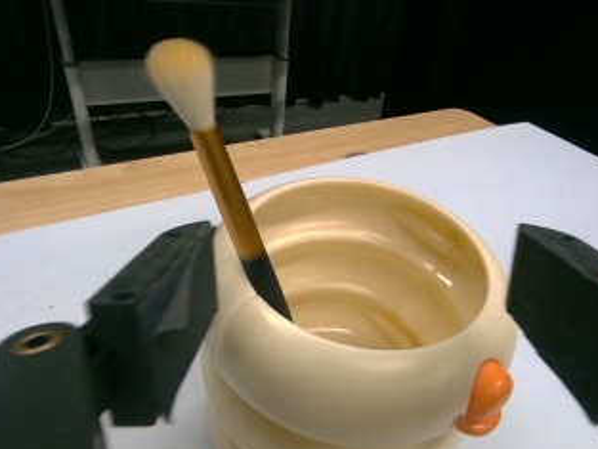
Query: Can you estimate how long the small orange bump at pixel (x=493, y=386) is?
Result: Approx. 2.0 cm.
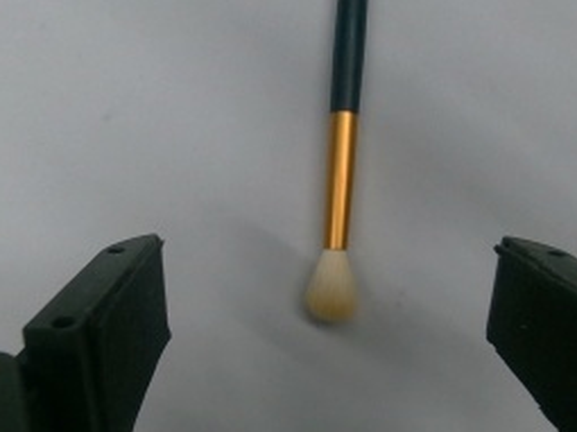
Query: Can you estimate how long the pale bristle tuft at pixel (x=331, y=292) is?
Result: Approx. 1.8 cm.
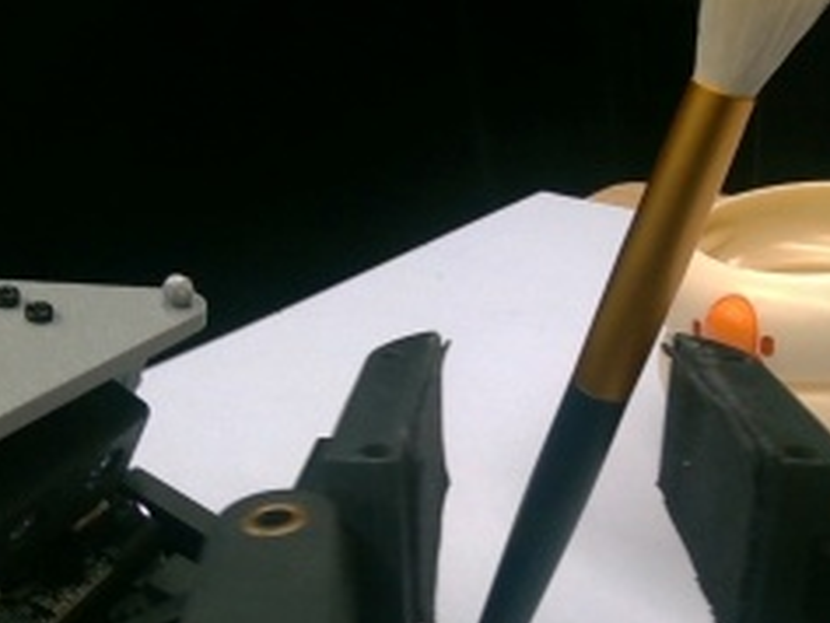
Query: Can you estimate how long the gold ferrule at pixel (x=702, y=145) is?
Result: Approx. 3.5 cm.
